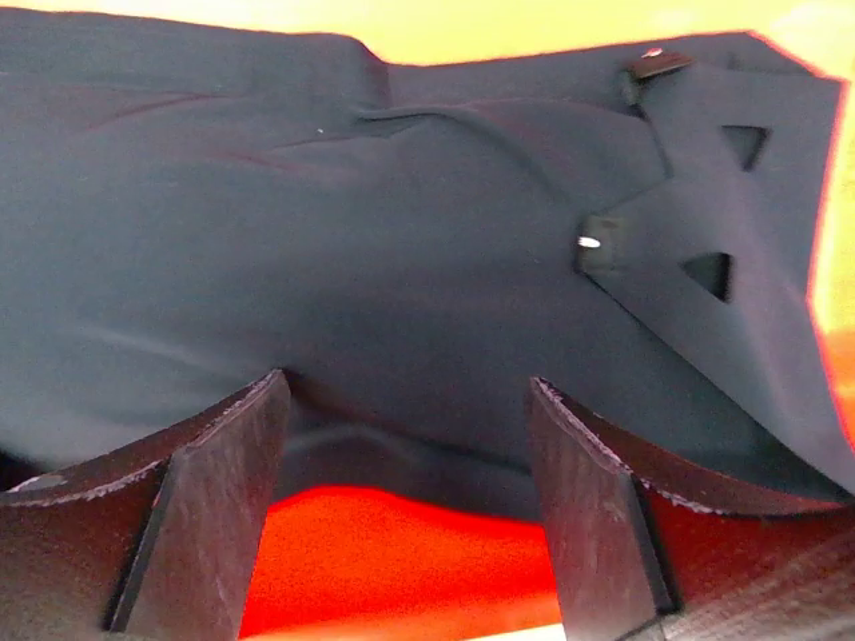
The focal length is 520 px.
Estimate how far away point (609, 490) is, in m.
0.083
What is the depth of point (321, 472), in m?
0.162
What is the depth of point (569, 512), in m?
0.105
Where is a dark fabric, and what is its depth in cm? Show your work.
Pixel: (235, 206)
Opposite edges: (407, 495), (430, 68)
Size in the image = sqrt((430 - 407)^2 + (495 - 68)^2) = 428 px
True size: about 13.5 cm
Depth = focal length * true size / size in the image = 520 * 13.5 / 428 = 16.4 cm
